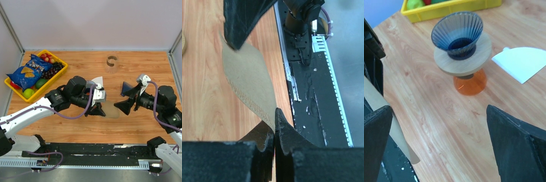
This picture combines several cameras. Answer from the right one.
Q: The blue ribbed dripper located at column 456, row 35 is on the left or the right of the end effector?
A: right
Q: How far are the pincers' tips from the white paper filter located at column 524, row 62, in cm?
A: 37.8cm
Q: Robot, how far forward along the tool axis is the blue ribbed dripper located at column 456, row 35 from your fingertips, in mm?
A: 222mm
